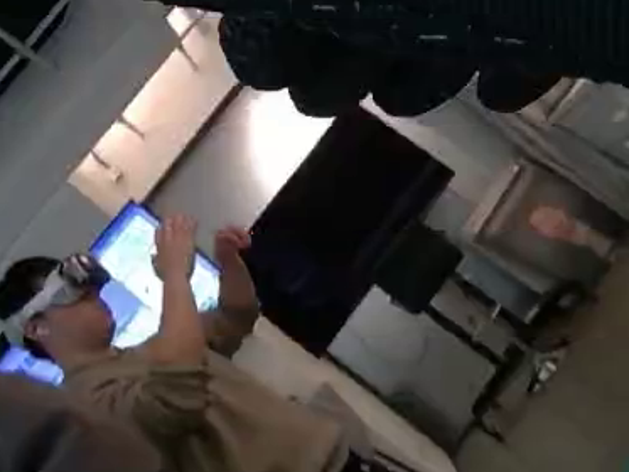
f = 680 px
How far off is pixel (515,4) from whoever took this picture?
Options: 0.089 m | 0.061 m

0.061 m

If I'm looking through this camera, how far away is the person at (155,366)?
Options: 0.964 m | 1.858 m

0.964 m

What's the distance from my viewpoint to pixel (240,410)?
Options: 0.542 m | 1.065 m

1.065 m

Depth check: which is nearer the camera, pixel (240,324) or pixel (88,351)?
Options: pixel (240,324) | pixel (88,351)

pixel (88,351)

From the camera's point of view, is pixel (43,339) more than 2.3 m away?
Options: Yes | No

No

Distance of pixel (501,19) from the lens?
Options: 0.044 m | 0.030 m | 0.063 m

0.063 m

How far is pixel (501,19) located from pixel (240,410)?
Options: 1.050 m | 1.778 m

1.050 m

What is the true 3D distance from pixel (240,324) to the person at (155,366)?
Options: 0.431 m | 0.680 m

0.431 m

